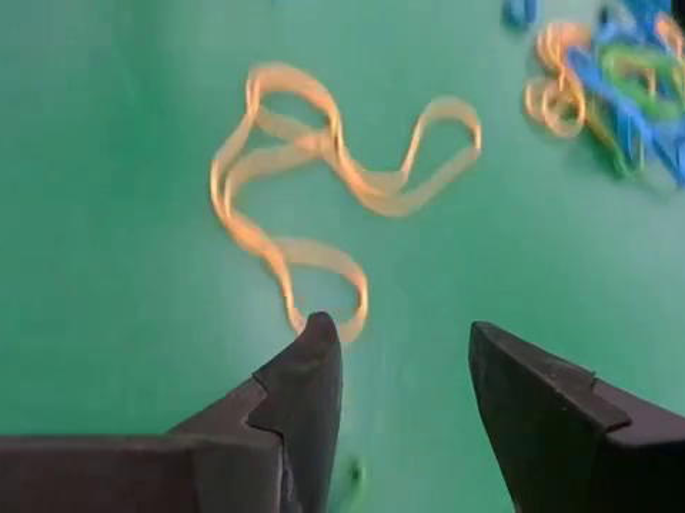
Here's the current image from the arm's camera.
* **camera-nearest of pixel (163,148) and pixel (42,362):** pixel (42,362)
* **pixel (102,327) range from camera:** 6.2 inches
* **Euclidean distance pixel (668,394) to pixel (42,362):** 10.4 inches
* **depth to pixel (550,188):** 9.5 inches
